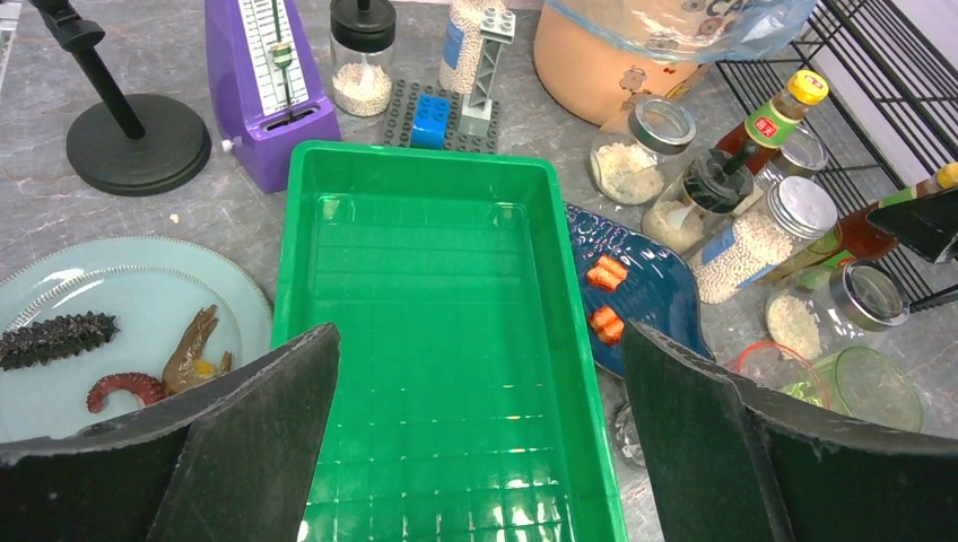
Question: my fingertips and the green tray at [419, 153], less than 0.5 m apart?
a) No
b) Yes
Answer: b

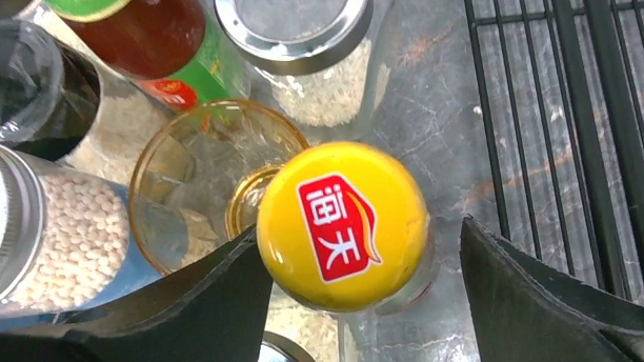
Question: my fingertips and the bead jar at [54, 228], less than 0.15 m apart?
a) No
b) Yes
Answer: b

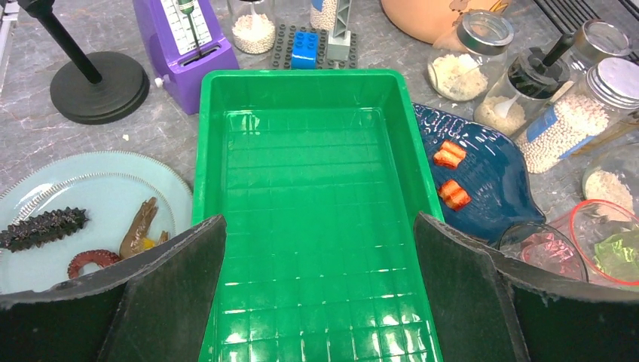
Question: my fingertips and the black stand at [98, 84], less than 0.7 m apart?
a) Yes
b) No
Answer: a

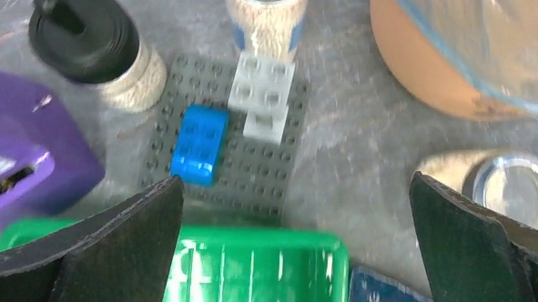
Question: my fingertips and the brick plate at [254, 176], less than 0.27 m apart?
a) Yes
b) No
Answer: a

